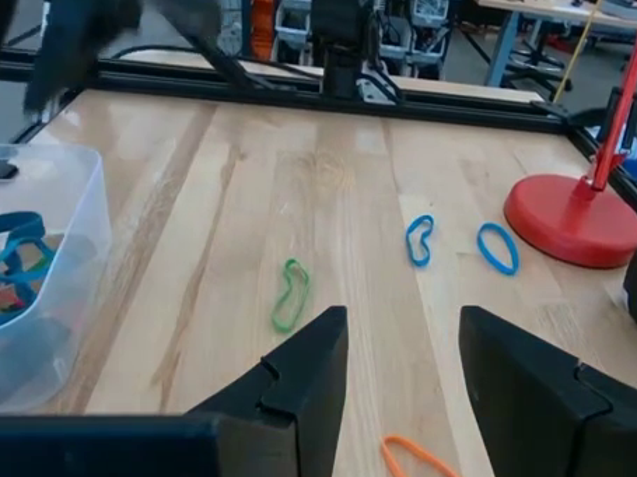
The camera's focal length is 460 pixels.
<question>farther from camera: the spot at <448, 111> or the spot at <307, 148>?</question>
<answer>the spot at <448, 111></answer>
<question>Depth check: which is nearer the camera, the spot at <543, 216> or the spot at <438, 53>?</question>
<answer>Pretty sure it's the spot at <543, 216>.</answer>
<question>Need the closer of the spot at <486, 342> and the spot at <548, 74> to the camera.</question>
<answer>the spot at <486, 342></answer>
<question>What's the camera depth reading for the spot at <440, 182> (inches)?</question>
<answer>The camera is 21.4 inches from the spot at <440, 182>.</answer>
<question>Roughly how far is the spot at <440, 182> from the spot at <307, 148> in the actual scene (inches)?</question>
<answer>My estimate is 6.8 inches.</answer>
